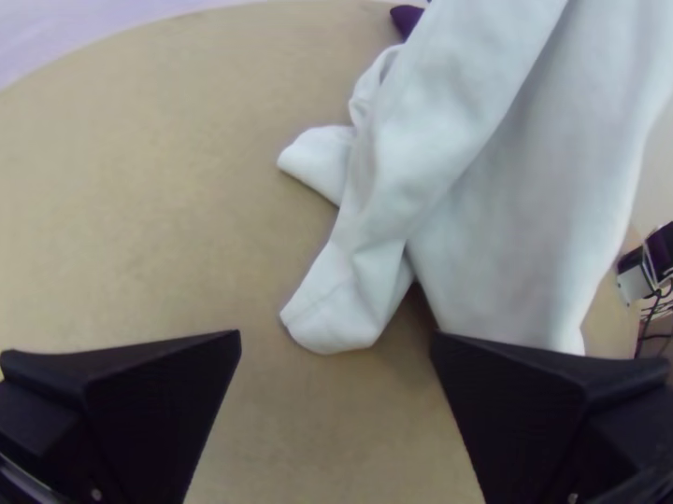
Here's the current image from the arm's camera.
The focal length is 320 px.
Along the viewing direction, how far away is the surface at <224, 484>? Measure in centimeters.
13.6 centimetres.
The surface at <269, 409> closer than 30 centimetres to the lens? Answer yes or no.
Yes.
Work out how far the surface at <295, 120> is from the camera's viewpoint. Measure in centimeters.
26.5 centimetres.
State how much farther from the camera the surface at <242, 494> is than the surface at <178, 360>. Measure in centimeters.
7.0 centimetres.
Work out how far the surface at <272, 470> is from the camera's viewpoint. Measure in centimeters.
14.8 centimetres.
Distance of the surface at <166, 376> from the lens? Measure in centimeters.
6.2 centimetres.
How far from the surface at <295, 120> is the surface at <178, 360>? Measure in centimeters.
24.3 centimetres.
